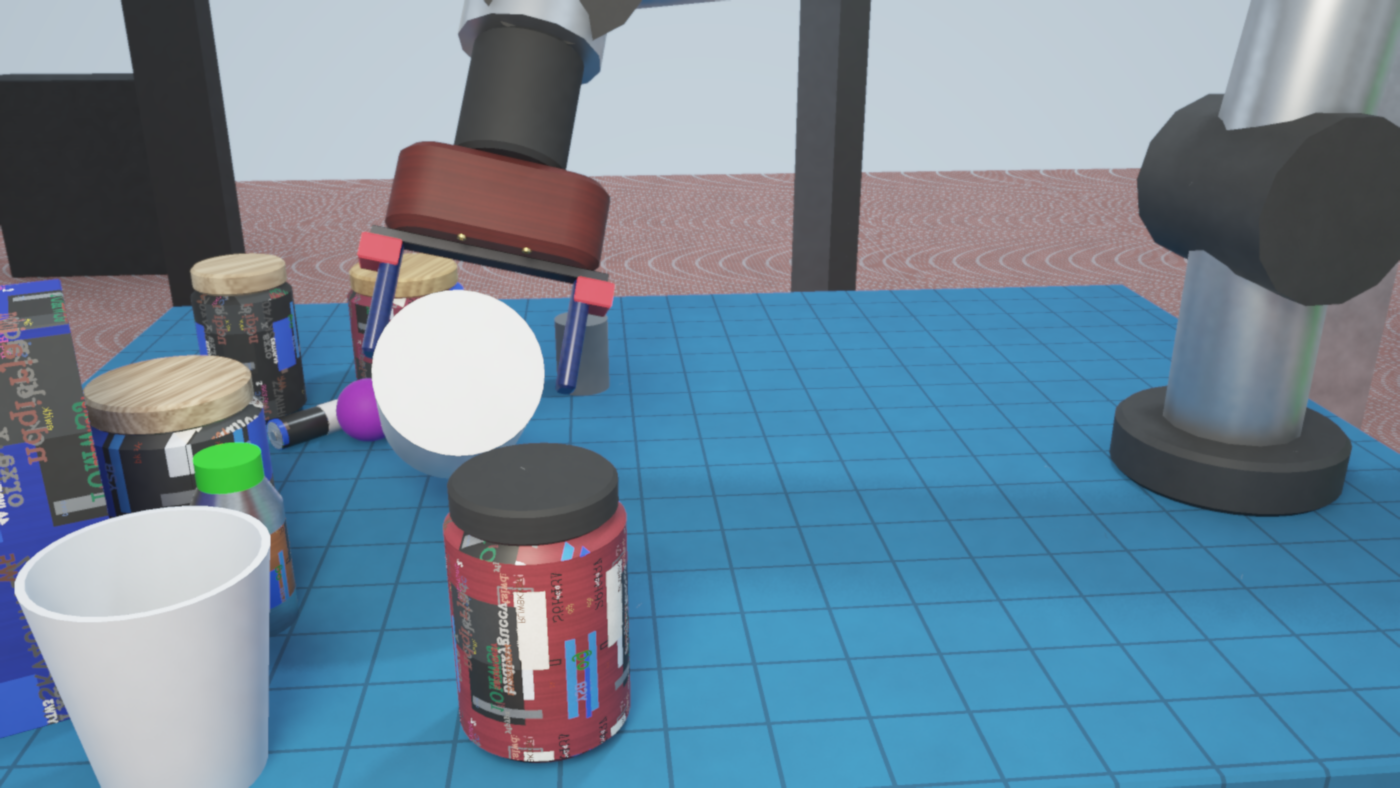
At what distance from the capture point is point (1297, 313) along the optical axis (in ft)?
2.150

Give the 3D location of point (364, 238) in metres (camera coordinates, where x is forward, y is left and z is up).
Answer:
(0.586, 0.173, 0.080)

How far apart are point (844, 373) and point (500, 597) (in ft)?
1.695

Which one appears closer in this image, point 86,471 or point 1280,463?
point 86,471

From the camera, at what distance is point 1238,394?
0.676 metres

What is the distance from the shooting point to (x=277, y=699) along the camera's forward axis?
0.506 meters

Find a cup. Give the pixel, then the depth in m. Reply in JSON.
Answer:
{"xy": [163, 663], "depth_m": 0.402}

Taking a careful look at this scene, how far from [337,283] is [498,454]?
10.222 feet

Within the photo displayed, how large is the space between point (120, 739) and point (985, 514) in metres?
0.466

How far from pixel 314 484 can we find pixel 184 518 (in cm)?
24.7

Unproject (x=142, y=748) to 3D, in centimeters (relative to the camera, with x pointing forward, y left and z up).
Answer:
(41.6, 20.4, -13.0)

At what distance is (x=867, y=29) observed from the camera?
64.22 inches

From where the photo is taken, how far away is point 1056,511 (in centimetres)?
68.0

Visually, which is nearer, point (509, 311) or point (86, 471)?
point (86, 471)

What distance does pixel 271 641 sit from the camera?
0.549 meters

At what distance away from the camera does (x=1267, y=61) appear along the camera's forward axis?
2.053 feet

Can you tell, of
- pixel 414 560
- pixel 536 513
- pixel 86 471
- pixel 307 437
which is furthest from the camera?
pixel 307 437

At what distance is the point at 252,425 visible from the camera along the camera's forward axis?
57.8cm
